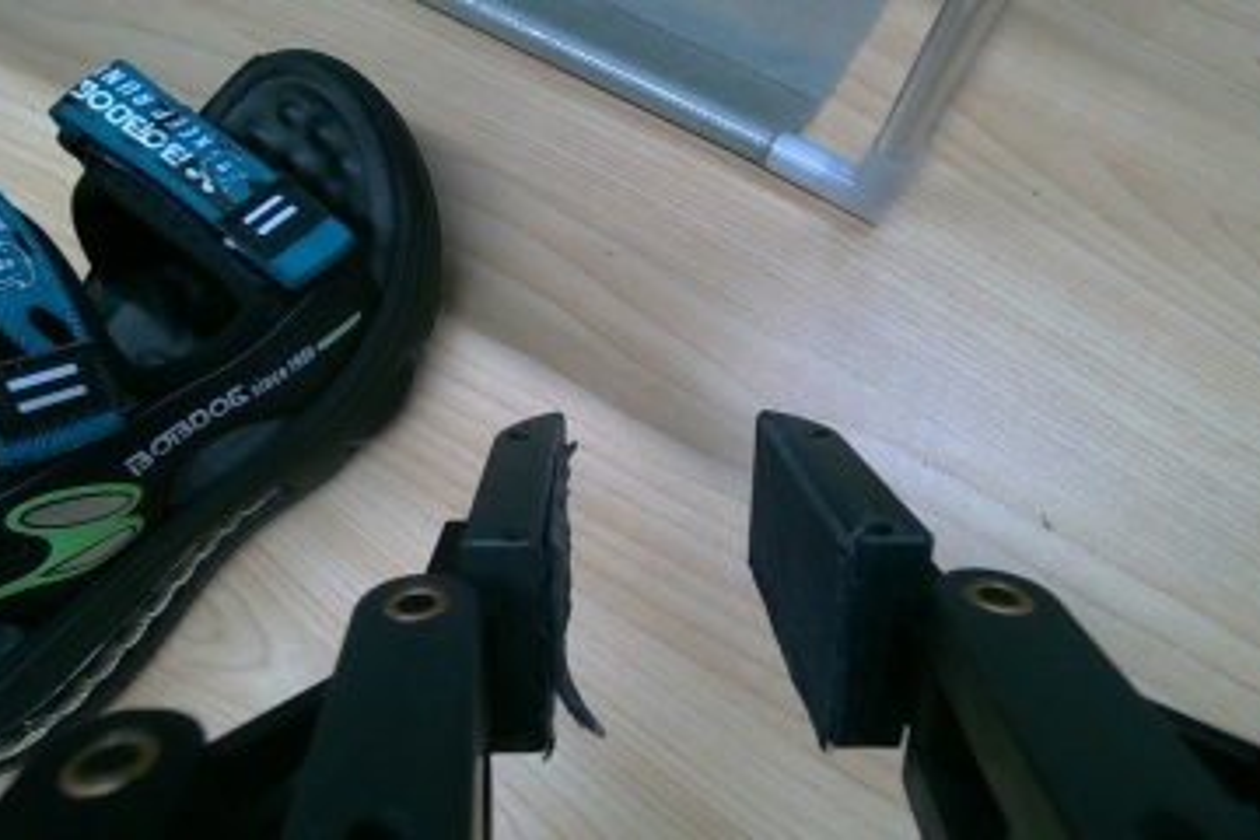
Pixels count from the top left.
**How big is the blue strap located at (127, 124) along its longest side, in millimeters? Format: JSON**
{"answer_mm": 63}

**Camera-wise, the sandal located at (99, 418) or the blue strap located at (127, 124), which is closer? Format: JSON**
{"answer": "sandal"}

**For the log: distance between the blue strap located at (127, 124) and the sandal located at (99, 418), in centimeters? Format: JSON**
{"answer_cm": 6.6}

